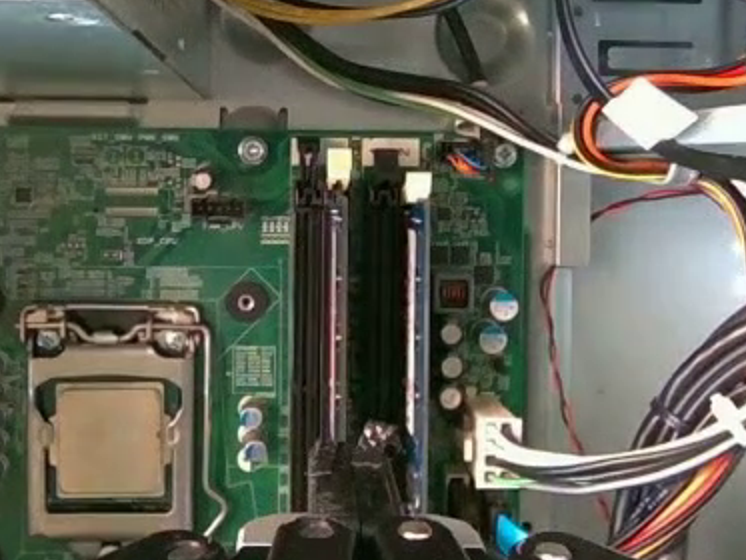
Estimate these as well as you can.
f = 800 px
<question>the square processor socket at <119, 419> broader than 0.01m
(Y/N)</question>
<answer>Y.</answer>
